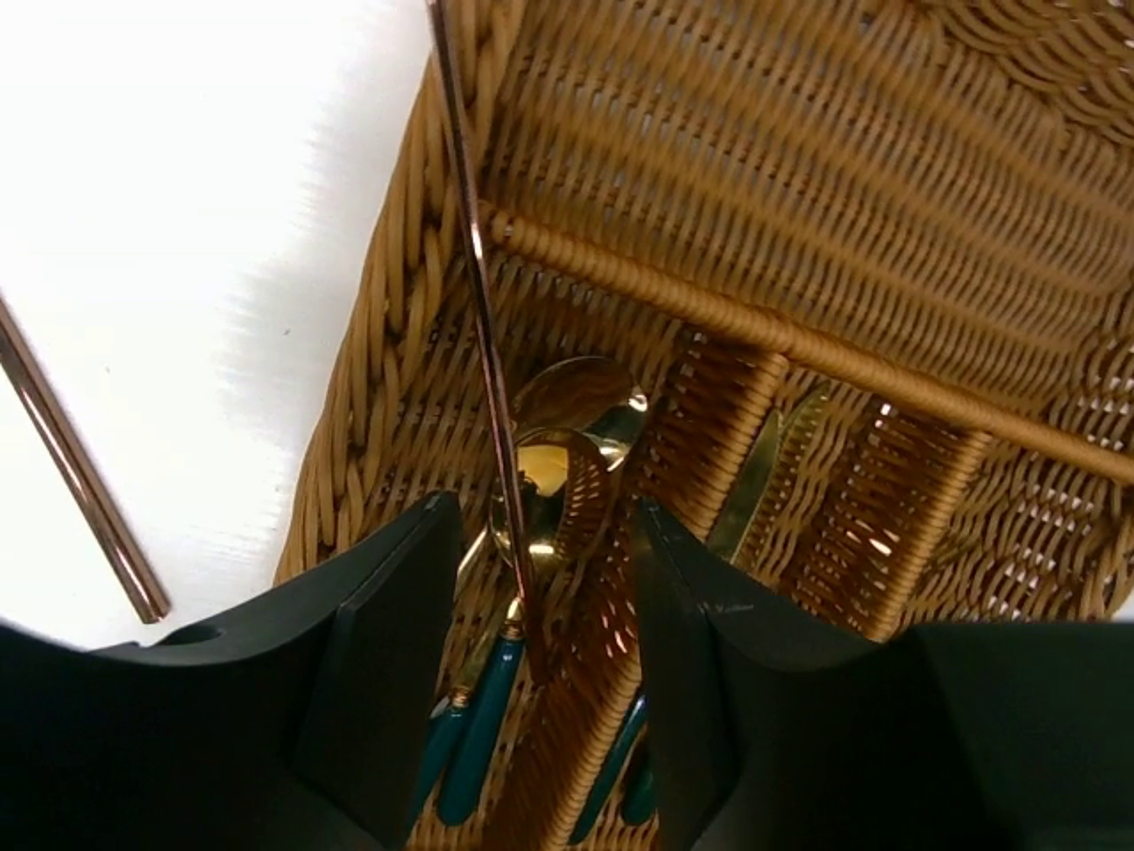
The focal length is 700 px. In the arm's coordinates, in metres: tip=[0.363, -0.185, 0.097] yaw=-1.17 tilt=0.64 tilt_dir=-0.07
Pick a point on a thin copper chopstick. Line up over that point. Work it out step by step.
Thin copper chopstick: pixel (45, 412)
Going straight down, the gripper lands at: (469, 409)
Error right in the image ≈ -0.116 m
Error up in the image ≈ 0.007 m
Image right, in the arm's axes = (cos(yaw), sin(yaw)) = (cos(-1.17), sin(-1.17)) = (0.390, -0.921)
Image up, in the arm's axes = (-sin(yaw), cos(yaw)) = (0.921, 0.390)
Move = error right * image right + error up * image up = -0.116 * (0.390, -0.921) + 0.007 * (0.921, 0.390) = (-0.039, 0.110) m
Target = tip + move = (0.363, -0.185) + (-0.039, 0.110) = (0.324, -0.075) m
Length of the move = sqrt((-0.039)^2 + 0.110^2) = 0.117 m
Already lined up (within 0.02 m)? 0.117 >= 0.02, so no
